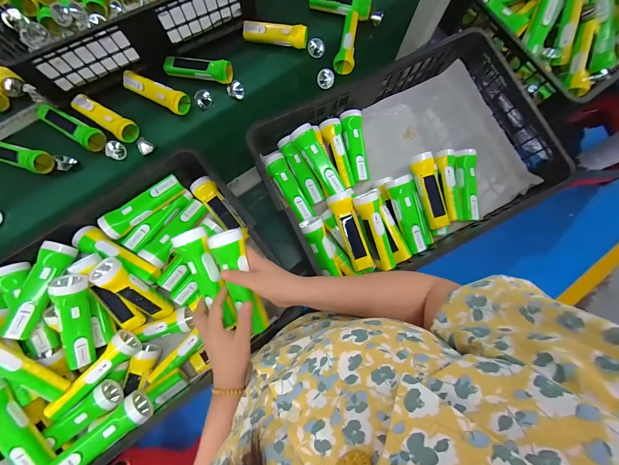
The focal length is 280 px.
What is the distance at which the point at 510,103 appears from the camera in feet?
2.325

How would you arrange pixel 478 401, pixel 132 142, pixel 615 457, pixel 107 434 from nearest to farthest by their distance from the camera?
1. pixel 615 457
2. pixel 478 401
3. pixel 107 434
4. pixel 132 142

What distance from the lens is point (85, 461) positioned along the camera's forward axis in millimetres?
467

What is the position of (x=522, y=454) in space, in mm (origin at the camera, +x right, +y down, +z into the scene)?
(128, 133, 168)

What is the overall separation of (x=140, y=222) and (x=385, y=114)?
26.02 inches

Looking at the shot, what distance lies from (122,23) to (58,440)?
34.06 inches

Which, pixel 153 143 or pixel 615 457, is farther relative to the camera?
pixel 153 143

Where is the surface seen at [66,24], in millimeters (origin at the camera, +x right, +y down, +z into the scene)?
(-634, -543, 733)

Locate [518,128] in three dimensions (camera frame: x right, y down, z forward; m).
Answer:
(0.531, -0.262, 0.713)

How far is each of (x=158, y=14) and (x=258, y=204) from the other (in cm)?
49.7

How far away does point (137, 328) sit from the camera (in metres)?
0.584

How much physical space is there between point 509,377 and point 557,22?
101.0 cm

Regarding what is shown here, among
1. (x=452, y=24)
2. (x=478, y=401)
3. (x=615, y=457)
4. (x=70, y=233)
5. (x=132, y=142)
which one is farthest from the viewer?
(x=452, y=24)

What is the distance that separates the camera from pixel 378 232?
23.51 inches

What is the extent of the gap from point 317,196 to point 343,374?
1.532ft

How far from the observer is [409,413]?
20.3 centimetres

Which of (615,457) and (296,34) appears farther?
(296,34)

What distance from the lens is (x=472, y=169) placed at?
2.319 feet

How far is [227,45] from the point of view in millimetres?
782

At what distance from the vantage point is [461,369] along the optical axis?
208mm

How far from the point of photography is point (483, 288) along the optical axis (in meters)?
0.285

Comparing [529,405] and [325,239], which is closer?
[529,405]

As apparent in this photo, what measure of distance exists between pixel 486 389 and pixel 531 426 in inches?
1.15
